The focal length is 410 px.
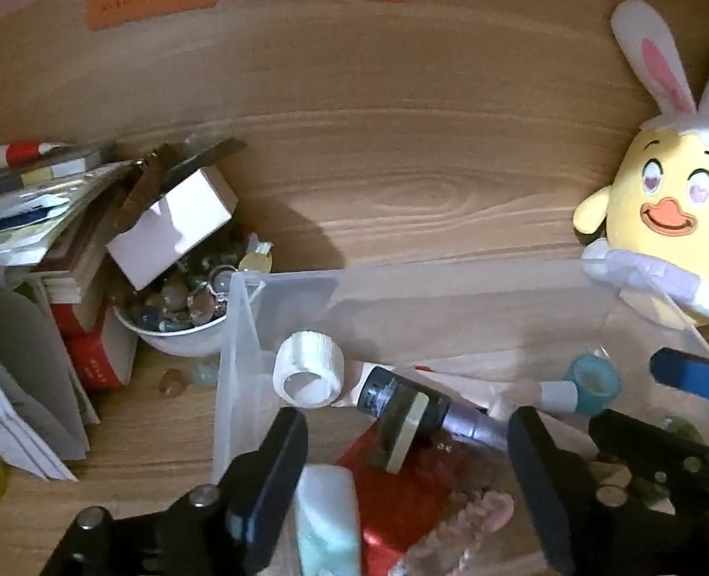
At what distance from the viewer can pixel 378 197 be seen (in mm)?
310

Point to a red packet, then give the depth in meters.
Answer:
(402, 501), 0.164 meters

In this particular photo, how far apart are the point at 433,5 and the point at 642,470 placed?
0.930ft

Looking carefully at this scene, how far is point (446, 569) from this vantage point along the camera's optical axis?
0.494ft

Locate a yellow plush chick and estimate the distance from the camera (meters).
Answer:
(691,232), 0.222 meters

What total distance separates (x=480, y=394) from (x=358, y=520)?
108 millimetres

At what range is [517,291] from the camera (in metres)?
0.235

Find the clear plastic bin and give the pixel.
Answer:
[236,348]

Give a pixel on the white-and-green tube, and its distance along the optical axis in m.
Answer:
[329,534], 0.139 m

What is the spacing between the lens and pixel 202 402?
0.239m

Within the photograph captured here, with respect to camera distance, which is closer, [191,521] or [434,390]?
[191,521]

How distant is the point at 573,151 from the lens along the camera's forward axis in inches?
12.28

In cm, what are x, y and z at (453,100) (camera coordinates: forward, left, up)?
(27.1, -6.8, 13.7)

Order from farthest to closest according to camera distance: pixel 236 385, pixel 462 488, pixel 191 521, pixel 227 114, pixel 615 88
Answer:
1. pixel 615 88
2. pixel 227 114
3. pixel 462 488
4. pixel 236 385
5. pixel 191 521

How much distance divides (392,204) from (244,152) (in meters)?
0.120

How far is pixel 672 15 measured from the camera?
22.3 cm

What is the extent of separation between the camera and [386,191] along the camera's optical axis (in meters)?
0.309

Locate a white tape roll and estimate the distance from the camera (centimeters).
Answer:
(309,372), 21.1 centimeters

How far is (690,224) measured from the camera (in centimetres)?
22.2

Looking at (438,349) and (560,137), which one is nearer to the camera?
(438,349)

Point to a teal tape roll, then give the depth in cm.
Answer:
[594,382], 22.2 cm

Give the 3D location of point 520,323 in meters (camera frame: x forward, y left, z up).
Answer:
(0.256, -0.109, -0.023)

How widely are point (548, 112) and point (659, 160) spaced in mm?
98
